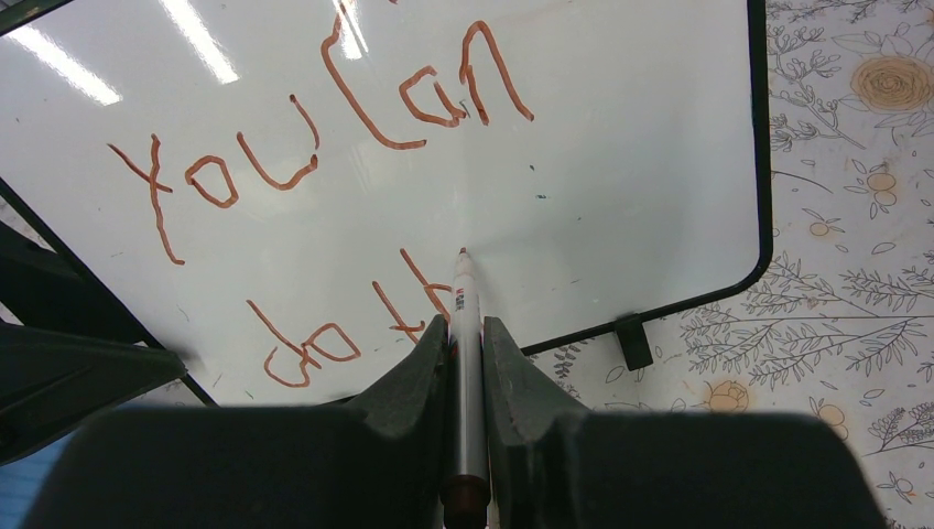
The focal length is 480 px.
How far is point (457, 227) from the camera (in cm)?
20.4
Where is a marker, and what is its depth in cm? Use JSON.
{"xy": [465, 484], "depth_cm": 8.3}
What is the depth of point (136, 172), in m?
0.188
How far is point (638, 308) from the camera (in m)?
0.228
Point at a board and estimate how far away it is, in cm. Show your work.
Pixel: (263, 151)
Edges: (25, 202), (758, 202)
Apparent size = 758 - 25 = 733 px
Real size: about 30.5 cm
Distance = focal length * real size / apparent size = 480 * 30.5 / 733 = 20.0 cm
